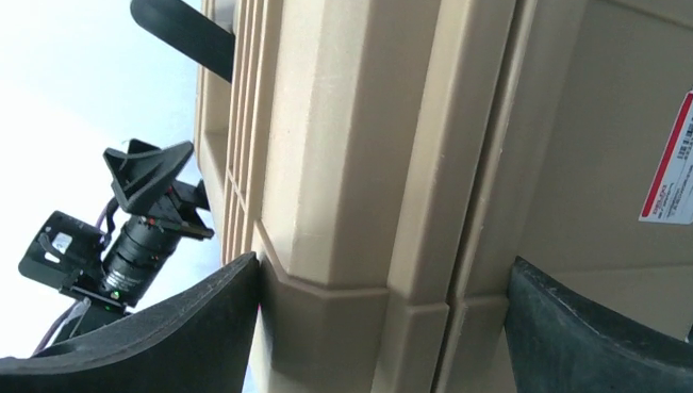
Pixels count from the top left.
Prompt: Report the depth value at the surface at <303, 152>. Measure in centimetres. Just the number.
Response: 11

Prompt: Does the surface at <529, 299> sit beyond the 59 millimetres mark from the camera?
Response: yes

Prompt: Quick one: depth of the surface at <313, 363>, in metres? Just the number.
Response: 0.12

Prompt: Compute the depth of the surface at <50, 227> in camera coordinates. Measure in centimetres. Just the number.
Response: 49

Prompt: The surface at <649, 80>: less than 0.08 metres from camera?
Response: no

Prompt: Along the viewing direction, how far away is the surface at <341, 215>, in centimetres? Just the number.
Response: 11

